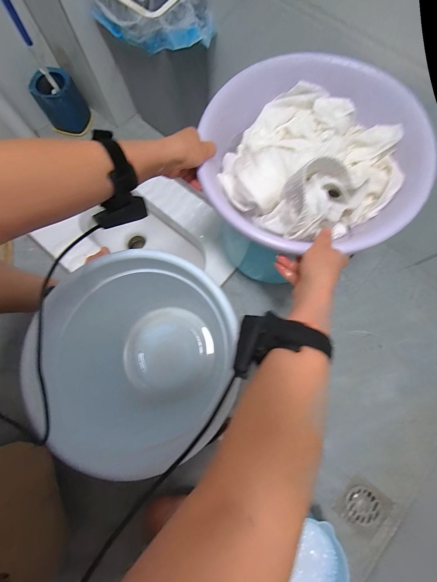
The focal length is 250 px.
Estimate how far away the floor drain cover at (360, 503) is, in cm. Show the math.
Edge pixels: (343, 491), (384, 522)
True size ≈ 11.4 cm
Apparent size = sqrt((384 - 343)^2 + (522 - 491)^2) = 51 px
Distance from the camera = focal length * true size / apparent size = 250 * 11.4 / 51 = 55.9 cm
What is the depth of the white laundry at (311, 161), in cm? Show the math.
Edge pixels: (241, 133), (386, 205)
True size ≈ 26.1 cm
Apparent size = sqrt((386 - 241)^2 + (205 - 133)^2) = 162 px
Distance from the camera = focal length * true size / apparent size = 250 * 26.1 / 162 = 40.3 cm
